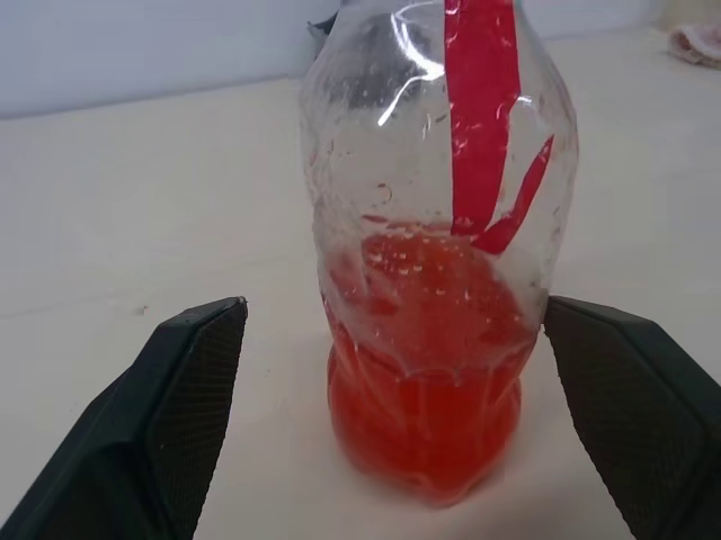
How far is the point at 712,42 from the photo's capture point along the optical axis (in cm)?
47.6

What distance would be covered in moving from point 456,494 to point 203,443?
0.09m

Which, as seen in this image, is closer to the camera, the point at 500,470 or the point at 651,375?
the point at 651,375

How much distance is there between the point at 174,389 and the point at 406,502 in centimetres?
10.0

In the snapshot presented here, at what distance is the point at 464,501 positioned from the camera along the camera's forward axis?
13.6 cm

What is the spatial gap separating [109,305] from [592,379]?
22.9cm

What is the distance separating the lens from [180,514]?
0.07 metres

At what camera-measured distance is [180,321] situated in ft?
0.27

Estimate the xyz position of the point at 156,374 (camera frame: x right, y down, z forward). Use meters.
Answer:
(-0.030, 0.015, 0.065)

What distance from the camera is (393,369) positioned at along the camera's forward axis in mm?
96

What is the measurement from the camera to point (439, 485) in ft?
0.42

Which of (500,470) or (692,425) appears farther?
(500,470)

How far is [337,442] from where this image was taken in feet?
0.48

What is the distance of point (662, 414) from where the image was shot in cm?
6.3

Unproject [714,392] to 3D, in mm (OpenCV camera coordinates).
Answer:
(50, 17, 62)

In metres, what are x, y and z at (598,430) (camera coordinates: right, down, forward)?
(0.042, 0.028, 0.078)

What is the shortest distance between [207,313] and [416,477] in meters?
0.08

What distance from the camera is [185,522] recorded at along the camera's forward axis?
0.07 metres

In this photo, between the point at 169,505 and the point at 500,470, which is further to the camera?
the point at 500,470

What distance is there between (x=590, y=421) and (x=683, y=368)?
0.02 m
